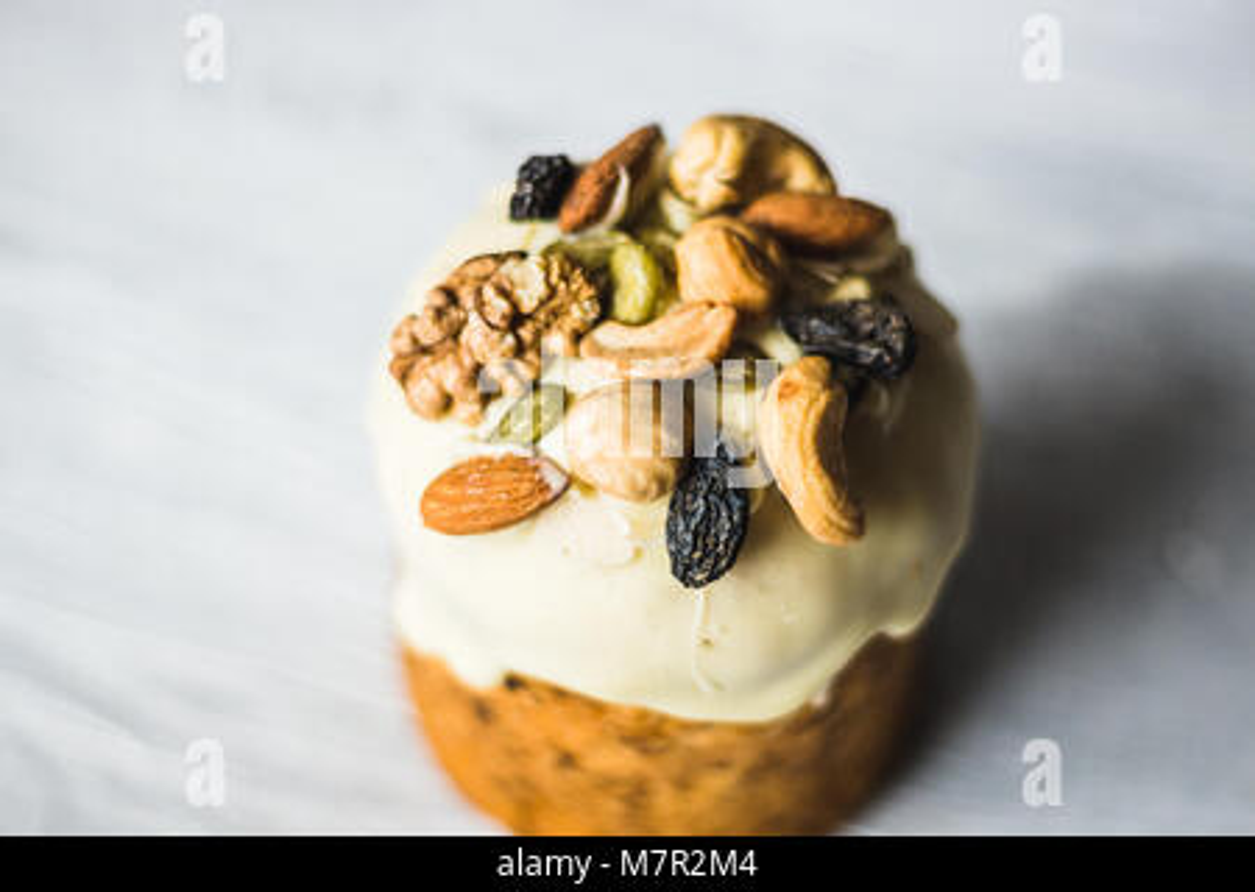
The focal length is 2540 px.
Input: The whole almond located at <489, 491>: how wide in centimetres? Tell me briefly.
Output: Roughly 1.0 cm.
Input: Distance, the dark raisin located at <706, 519> to the whole almond located at <489, 491> in centimetres? Tell me briefly.
Output: approx 3.1 cm
Input: Tell me how wide the dark raisin located at <706, 519> is. Report lengths in centimetres. Tell me briefly.
Output: Probably around 1.1 cm.
Input: Need depth of the dark raisin located at <706, 519> from the camera. Report lengths in centimetres. Tell me briefly.
Output: 34.4 cm, roughly.
Input: what depth is the walnut half at
Report lengths in centimetres. Answer in a sentence.
Output: Its depth is about 35.3 cm.
